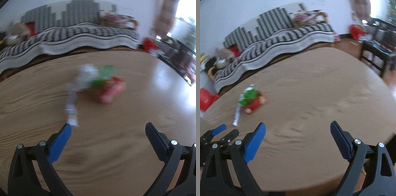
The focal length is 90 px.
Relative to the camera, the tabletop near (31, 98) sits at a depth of 21.4 cm.
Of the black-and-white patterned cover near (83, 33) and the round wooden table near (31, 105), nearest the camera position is the round wooden table.
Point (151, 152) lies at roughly 13.9 cm from the camera.
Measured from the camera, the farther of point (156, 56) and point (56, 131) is point (156, 56).
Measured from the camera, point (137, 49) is 179.2 cm away.
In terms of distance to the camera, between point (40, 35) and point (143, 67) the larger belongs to point (40, 35).
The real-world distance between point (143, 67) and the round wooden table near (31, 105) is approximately 42.2 cm.
